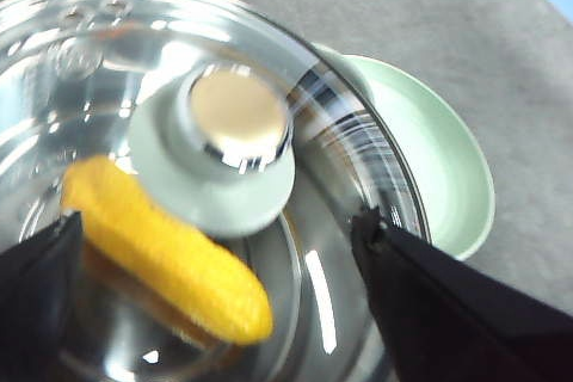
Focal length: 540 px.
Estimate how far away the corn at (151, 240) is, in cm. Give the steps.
Real size ≈ 13.6 cm
Edges: (65, 173), (270, 333)
Size in pixels = √((270 − 65)² + (333 − 173)²) = 260 px
Distance from the camera = focal length × real size ÷ size in pixels = 540 × 13.6 ÷ 260 = 28.2 cm
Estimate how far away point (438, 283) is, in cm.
9.3
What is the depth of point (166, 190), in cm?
20.3
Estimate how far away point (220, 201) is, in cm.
20.2
